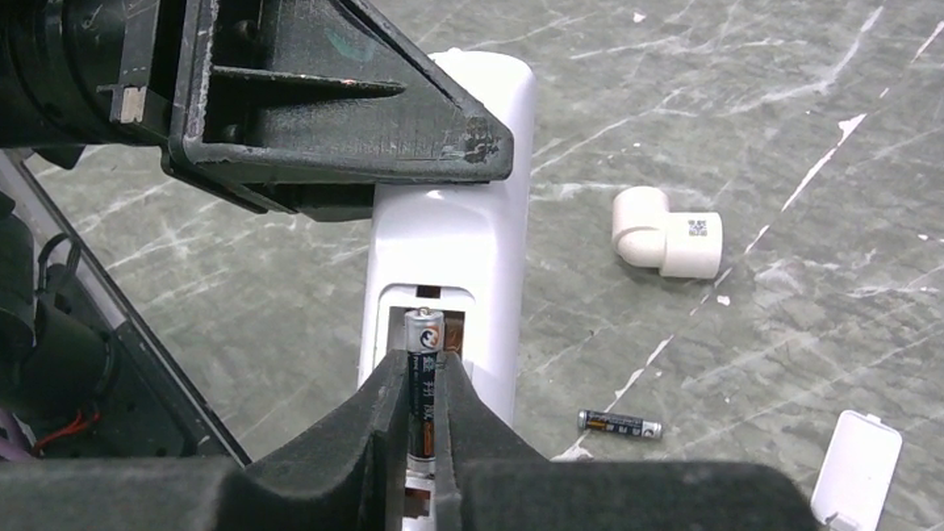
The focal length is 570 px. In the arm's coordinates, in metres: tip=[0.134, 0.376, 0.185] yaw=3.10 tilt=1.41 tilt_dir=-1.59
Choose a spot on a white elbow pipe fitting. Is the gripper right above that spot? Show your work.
White elbow pipe fitting: at (664, 241)
Going straight down, the gripper lands at: (497, 496)
Gap right in the picture ≈ 0.104 m
Gap up in the picture ≈ 0.126 m
Picture right, in the arm's axes = (cos(yaw), sin(yaw)) = (cos(3.10), sin(3.10)) = (-0.999, 0.042)
Picture up, in the arm's axes = (-sin(yaw), cos(yaw)) = (-0.042, -0.999)
Move = gap right · picture right + gap up · picture up = 0.104 · (-0.999, 0.042) + 0.126 · (-0.042, -0.999) = (-0.109, -0.122) m
New position = tip + move = (0.134, 0.376) + (-0.109, -0.122) = (0.025, 0.254) m
Distance to move = √((-0.109)² + (-0.122)²) = 0.164 m
Lined up (within 0.02 m)? 0.164 ≥ 0.02, so no
